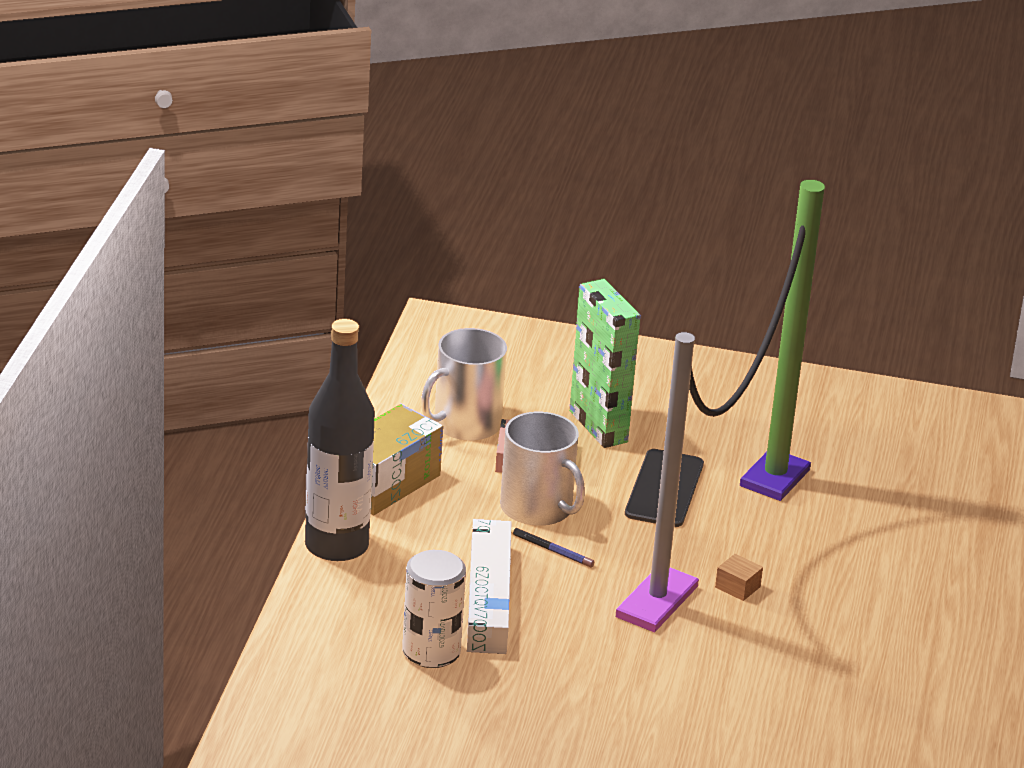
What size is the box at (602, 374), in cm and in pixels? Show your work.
True span: about 19.9 cm
Opposite edges: (597, 440), (611, 286)
Apparent span = sqrt((611 - 597)^2 + (440 - 286)^2) = 155 px
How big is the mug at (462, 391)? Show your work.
True span: about 13.8 cm
Opposite edges: (459, 438), (467, 328)
Apparent span = sqrt((467 - 459)^2 + (438 - 328)^2) = 110 px
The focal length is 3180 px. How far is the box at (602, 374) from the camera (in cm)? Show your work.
Distance = focal length * true span / apparent span = 3180 * 19.9 / 155 = 408.3 cm
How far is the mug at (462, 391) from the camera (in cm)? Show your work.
Distance = focal length * true span / apparent span = 3180 * 13.8 / 110 = 398.9 cm
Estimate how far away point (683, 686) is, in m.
3.564
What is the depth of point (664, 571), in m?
3.657
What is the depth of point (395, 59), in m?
6.757
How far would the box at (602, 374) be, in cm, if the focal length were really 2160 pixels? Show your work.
Distance = focal length * true span / apparent span = 2160 * 19.9 / 155 = 277.3 cm
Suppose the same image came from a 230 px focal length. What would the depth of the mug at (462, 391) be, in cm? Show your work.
Distance = focal length * true span / apparent span = 230 * 13.8 / 110 = 28.9 cm
